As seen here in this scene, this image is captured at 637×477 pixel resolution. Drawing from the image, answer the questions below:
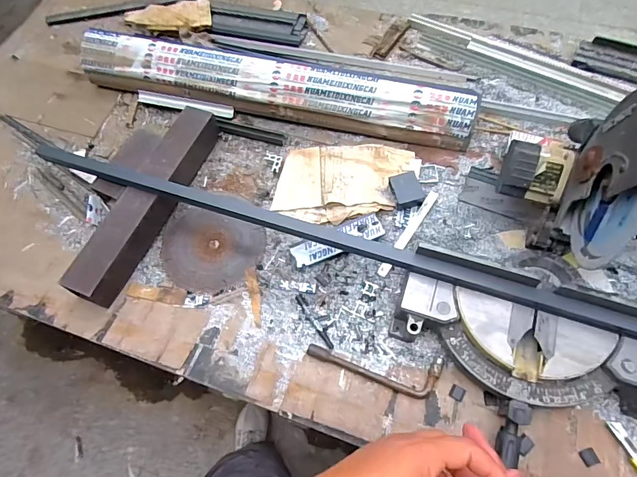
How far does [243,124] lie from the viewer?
1.094 meters

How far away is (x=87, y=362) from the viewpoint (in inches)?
57.88

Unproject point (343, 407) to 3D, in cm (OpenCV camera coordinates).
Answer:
(4.6, 31.3, 75.5)

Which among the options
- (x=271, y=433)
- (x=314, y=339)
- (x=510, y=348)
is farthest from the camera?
(x=271, y=433)

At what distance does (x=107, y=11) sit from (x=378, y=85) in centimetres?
98.2

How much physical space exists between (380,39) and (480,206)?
0.614 meters

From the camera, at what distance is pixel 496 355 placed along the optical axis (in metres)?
0.718

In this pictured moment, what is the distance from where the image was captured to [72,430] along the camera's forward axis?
1.377 metres

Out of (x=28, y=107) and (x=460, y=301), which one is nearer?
(x=460, y=301)

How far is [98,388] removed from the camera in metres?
1.430

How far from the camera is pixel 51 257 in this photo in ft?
3.059

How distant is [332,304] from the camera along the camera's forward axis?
2.818ft

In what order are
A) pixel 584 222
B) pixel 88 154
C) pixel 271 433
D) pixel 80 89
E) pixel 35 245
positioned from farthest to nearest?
pixel 271 433 → pixel 80 89 → pixel 88 154 → pixel 35 245 → pixel 584 222

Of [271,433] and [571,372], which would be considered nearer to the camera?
[571,372]

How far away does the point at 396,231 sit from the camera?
92.4 centimetres

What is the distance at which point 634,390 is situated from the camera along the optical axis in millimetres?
712

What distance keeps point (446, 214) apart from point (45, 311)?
894mm

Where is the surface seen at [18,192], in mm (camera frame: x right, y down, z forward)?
(-748, -114, 1017)

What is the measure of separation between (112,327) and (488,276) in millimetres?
759

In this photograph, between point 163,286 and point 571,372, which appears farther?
point 163,286

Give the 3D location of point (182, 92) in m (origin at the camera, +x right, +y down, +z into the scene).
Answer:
(-0.364, -0.393, 1.096)

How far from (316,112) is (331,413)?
694 millimetres

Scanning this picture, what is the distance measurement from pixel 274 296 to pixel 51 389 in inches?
43.01
